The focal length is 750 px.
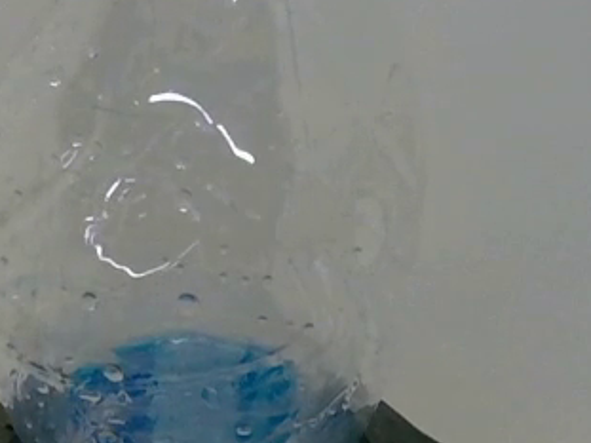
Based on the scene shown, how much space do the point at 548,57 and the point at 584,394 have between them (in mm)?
152

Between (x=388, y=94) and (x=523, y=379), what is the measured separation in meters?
0.150

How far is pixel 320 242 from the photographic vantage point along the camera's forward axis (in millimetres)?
356

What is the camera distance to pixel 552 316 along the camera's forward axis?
34.3cm

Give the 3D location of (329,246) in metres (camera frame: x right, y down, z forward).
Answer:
(0.015, 0.012, 0.359)

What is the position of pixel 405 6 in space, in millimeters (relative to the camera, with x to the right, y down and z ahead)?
(44, -88, 324)

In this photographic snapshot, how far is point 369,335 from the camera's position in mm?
386

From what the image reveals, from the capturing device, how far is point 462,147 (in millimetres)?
335

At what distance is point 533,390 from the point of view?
1.187ft

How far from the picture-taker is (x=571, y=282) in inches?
13.08

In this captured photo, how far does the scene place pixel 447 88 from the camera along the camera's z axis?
32.8 cm

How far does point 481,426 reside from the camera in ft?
1.264

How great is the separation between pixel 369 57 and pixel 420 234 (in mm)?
87

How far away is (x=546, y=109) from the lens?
311 millimetres

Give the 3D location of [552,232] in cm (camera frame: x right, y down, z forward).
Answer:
(10.6, 0.6, 32.8)
